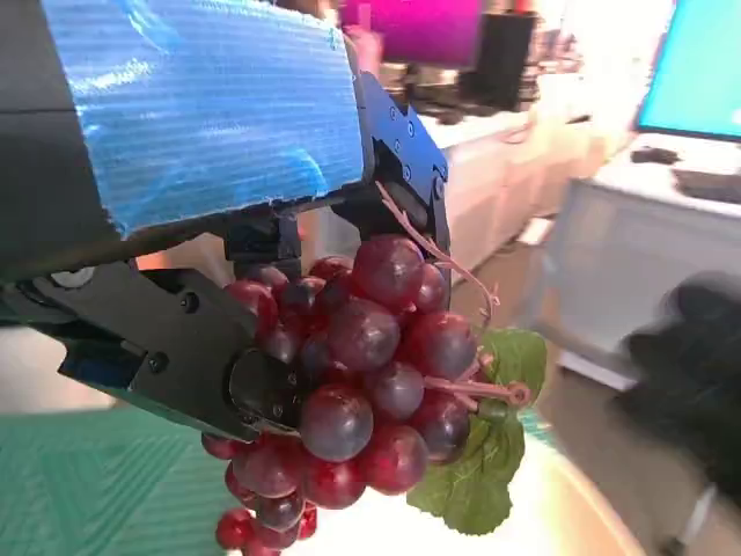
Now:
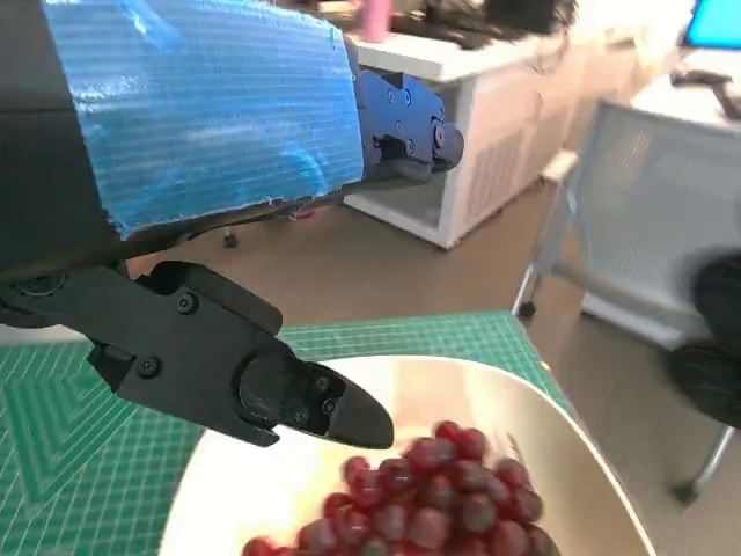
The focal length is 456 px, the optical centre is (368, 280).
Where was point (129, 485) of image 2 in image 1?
[164, 552]
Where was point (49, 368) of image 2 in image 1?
[76, 437]
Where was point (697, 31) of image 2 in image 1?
[649, 115]
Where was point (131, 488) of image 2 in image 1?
[167, 553]
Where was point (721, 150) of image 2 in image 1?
[678, 222]
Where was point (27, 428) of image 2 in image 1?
[59, 497]
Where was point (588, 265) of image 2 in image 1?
[566, 325]
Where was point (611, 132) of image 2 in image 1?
[581, 204]
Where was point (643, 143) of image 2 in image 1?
[609, 214]
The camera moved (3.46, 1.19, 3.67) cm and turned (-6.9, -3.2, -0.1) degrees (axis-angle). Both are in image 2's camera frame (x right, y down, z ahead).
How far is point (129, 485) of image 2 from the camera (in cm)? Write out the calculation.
Same point in image 1: (164, 552)
Lens distortion: small
Without the rotation = (164, 552) rotated by (6.9, 3.2, 0.1) degrees = (205, 477)
Shift in x = 205 - 129 = 76 px
Pixels from centre = 205 - 368 = -163 px
Depth = (focal length · move right - pixels from centre · move ahead) / shift = (456 · 3.46 - (-163) · 3.67) / 76 = (1577.76 - (-598.21)) / 76 = 2175.97 / 76 = 28.6 cm
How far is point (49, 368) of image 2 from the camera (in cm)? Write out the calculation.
Same point in image 1: (76, 437)
Lens distortion: small
Without the rotation = (76, 437) rotated by (6.9, 3.2, 0.1) degrees = (119, 373)
Shift in x = 119 - 49 = 70 px
Pixels from centre = 119 - 368 = -249 px
Depth = (focal length · move right - pixels from centre · move ahead) / shift = (456 · 3.46 - (-249) · 3.67) / 70 = (1577.76 - (-913.83)) / 70 = 2491.59 / 70 = 35.6 cm
